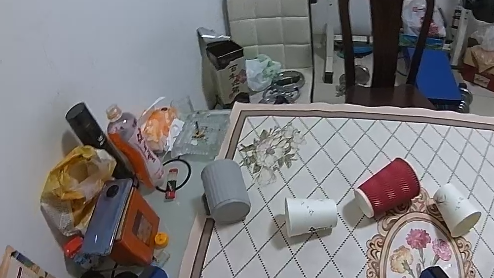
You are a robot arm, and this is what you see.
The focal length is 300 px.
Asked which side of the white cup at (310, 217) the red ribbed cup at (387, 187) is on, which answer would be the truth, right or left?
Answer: right
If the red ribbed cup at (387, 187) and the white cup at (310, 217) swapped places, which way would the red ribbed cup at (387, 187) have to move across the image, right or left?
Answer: left
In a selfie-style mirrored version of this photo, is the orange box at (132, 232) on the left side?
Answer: no
